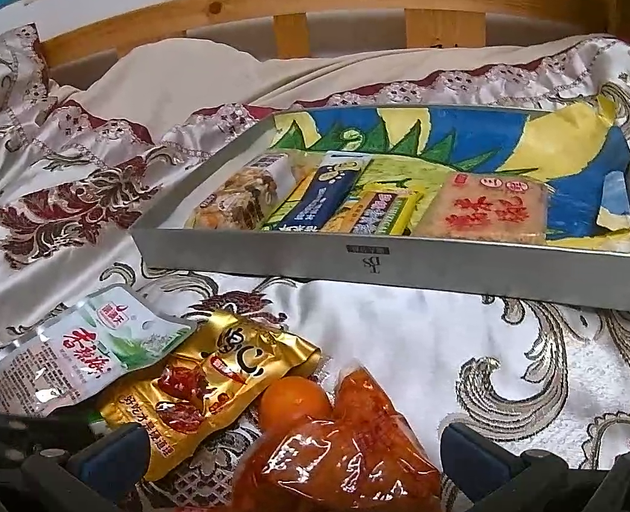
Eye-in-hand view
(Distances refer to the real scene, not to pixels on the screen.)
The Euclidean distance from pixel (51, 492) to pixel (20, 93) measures 0.671 m.
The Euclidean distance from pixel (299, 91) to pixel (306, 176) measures 0.191 m.
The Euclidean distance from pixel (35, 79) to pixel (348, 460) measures 0.701 m.
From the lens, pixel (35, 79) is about 0.560 m away.
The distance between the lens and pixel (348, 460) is 0.138 m.
